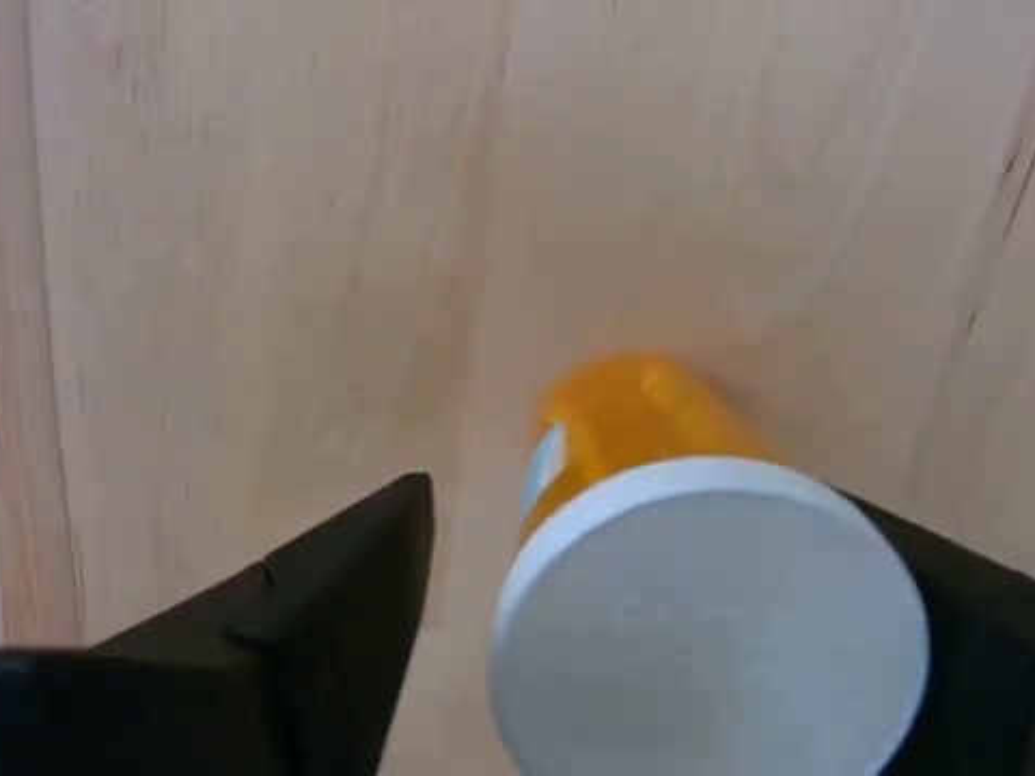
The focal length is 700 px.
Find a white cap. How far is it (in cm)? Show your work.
Location: (710, 647)
Edge pixels: (497, 616), (923, 616)
Apparent span = 923 - 497 = 426 px
True span: about 4.0 cm
Distance from the camera = focal length * true span / apparent span = 700 * 4.0 / 426 = 6.6 cm
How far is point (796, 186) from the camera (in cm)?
12.4
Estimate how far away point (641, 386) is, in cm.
12.1
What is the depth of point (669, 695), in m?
0.07
